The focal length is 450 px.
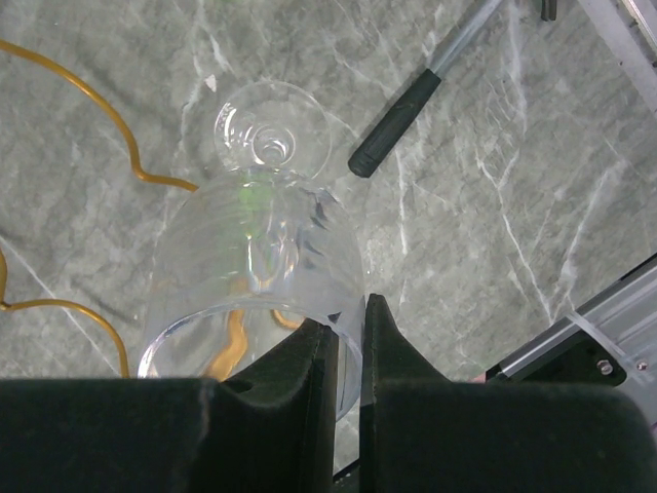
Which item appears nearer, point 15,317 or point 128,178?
point 128,178

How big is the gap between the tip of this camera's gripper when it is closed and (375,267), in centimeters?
19.7

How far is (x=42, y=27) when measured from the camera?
0.284 meters

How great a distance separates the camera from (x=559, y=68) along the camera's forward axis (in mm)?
271

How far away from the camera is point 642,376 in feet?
1.233

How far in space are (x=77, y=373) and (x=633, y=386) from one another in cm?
50.1

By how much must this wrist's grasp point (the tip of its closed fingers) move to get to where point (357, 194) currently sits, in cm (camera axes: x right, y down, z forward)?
(1.3, -5.5, 16.9)

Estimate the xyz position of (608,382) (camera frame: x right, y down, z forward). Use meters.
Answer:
(0.247, 0.120, 0.369)

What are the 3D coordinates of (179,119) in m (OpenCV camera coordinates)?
(-0.098, -0.084, 0.304)

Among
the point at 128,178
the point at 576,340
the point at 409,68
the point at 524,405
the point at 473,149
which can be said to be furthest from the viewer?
the point at 576,340

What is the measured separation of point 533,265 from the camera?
1.102ft

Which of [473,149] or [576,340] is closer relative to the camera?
[473,149]

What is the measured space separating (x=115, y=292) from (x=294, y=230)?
0.280 metres

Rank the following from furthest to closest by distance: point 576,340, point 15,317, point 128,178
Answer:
point 15,317 → point 576,340 → point 128,178

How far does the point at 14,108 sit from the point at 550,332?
16.91 inches

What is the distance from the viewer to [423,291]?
1.155ft

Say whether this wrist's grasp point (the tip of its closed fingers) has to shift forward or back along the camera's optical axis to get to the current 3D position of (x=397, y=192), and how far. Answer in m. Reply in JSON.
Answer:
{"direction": "forward", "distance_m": 0.167}

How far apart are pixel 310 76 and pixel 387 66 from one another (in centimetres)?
4.9

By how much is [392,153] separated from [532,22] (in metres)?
0.118

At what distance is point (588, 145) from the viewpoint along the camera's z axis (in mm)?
291

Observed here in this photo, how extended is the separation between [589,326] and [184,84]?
0.362 m

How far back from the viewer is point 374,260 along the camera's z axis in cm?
34.2

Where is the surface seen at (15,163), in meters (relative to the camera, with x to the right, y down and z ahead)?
(-0.214, -0.057, 0.326)

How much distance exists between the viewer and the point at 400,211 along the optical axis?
0.322 m

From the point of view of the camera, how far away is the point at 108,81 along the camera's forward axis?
296 millimetres

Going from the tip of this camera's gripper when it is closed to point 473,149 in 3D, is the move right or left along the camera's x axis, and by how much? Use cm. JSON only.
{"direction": "right", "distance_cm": 9.1}

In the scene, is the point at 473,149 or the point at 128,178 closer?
the point at 473,149
